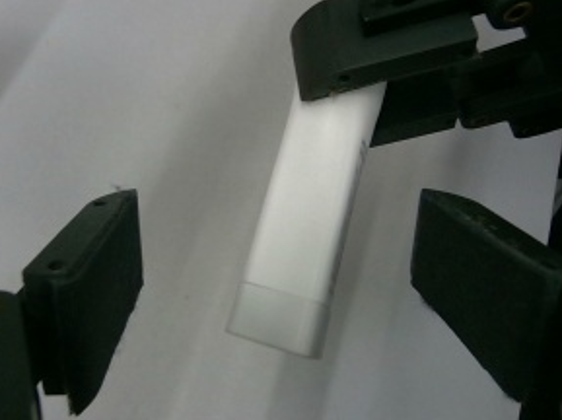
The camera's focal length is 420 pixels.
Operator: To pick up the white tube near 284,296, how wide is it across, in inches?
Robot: 0.8 in.
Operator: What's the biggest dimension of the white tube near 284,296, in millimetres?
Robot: 59 mm.
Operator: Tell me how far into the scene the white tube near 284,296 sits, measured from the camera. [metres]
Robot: 0.091 m.
